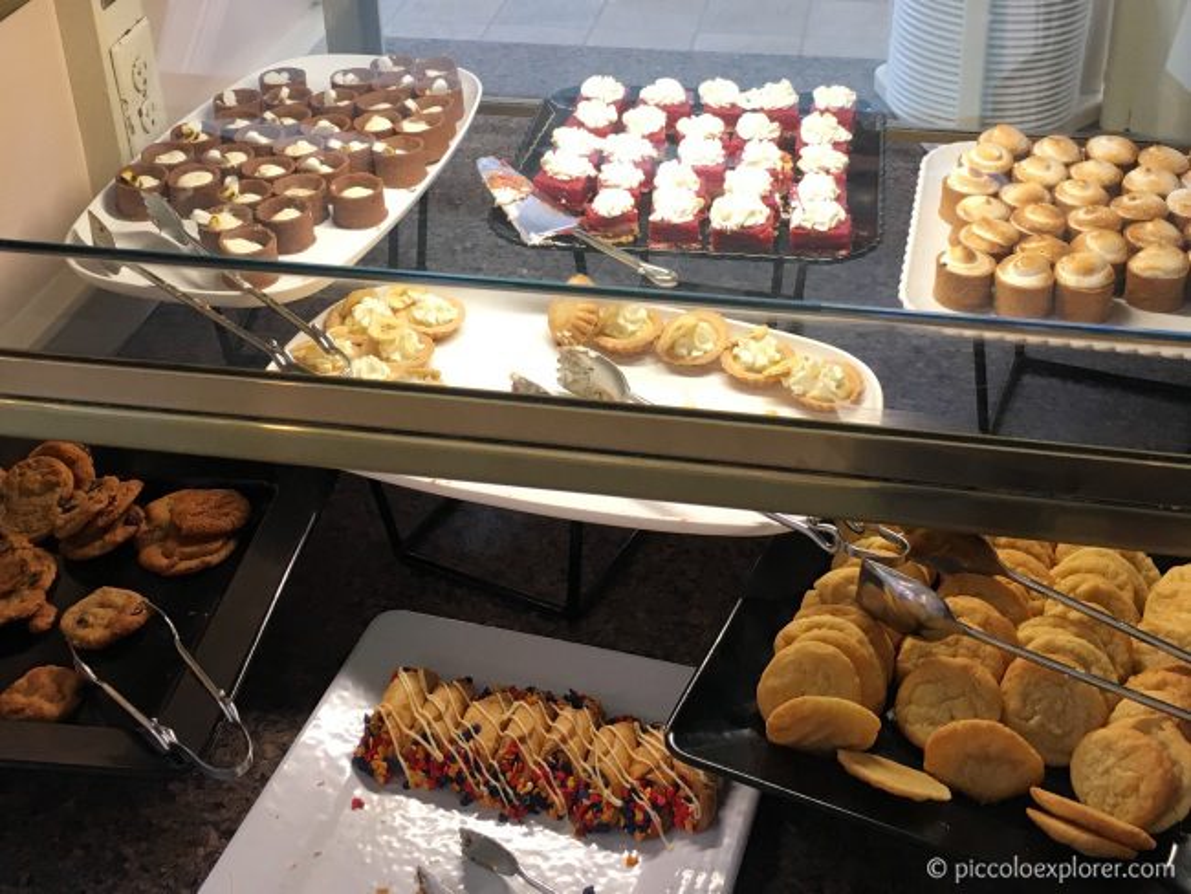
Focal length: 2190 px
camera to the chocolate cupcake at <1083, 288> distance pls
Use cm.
~155 centimetres
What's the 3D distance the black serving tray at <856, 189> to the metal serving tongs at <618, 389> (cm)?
~27 centimetres
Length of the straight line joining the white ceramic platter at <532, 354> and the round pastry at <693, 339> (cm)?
~11 centimetres
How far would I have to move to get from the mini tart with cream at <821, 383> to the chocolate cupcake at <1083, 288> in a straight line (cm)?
~22 centimetres
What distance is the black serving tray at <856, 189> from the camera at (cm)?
~168 centimetres
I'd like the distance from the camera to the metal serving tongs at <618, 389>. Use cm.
~155 centimetres
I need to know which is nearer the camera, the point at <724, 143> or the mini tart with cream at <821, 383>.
the mini tart with cream at <821, 383>
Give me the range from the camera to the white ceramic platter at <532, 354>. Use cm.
~152 centimetres
